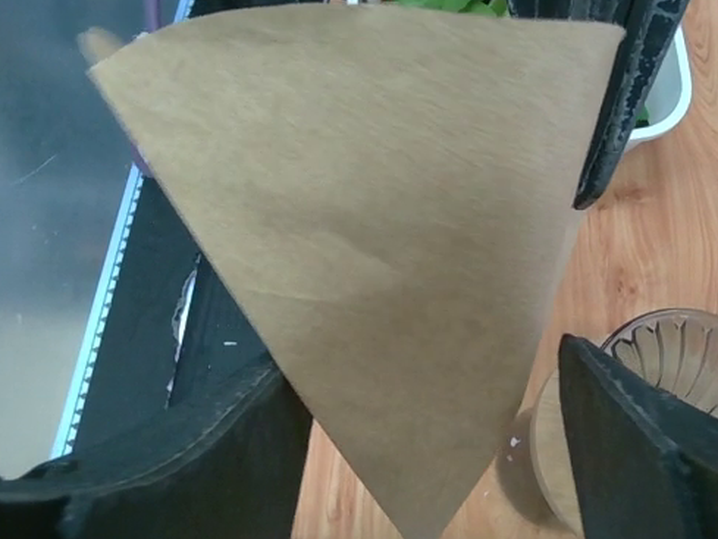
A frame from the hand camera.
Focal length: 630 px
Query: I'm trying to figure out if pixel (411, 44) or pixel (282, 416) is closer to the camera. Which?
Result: pixel (411, 44)
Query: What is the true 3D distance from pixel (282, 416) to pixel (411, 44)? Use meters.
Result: 0.071 meters
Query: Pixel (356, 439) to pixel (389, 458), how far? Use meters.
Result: 0.008 meters
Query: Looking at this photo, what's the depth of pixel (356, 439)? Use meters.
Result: 0.118 meters
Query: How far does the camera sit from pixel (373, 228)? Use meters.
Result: 0.103 meters
